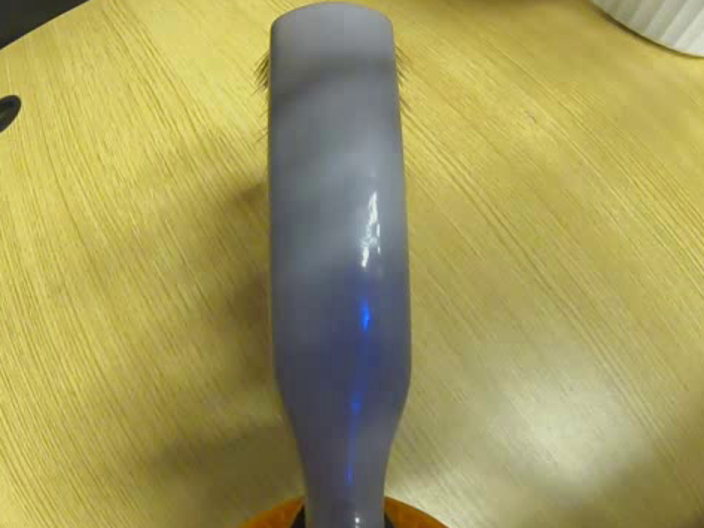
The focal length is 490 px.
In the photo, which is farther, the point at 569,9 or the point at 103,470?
the point at 569,9

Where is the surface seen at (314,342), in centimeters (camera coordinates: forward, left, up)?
(10.0, 0.8, -1.9)

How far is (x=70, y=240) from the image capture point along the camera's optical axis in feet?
0.68

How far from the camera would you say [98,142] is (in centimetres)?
23.0

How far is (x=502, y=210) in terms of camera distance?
8.31 inches

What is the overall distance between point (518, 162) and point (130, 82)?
0.22 m

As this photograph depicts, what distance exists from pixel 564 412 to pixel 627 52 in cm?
26.7

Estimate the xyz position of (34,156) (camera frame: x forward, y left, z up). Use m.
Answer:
(0.228, 0.182, 0.073)

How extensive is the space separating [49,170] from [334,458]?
0.23 meters

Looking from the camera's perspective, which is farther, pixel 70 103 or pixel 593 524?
pixel 70 103

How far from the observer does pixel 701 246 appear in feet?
0.68

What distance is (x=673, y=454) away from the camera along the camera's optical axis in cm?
17.0

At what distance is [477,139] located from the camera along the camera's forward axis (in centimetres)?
22.4

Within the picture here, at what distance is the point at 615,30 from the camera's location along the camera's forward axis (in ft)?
0.87

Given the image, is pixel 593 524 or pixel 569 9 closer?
pixel 593 524

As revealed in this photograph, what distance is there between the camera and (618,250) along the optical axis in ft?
0.67

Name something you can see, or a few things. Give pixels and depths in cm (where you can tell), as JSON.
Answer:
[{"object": "small broom", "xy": [340, 255]}, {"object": "wooden desktop", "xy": [106, 314], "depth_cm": 19.4}]

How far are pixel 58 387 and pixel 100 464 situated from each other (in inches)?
1.73
